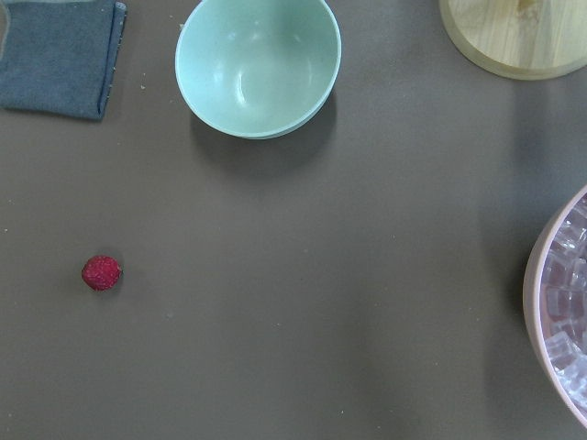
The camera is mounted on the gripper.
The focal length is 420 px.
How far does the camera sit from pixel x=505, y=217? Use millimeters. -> I'd say 348 mm.
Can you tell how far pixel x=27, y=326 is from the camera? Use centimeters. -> Roughly 40 cm from the viewpoint.
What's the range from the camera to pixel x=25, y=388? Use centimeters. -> Depth: 40 cm.
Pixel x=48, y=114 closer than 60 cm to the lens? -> yes
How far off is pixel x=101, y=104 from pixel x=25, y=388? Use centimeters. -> I'd say 28 cm.
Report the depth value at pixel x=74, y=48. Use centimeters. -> Roughly 42 cm from the viewpoint.
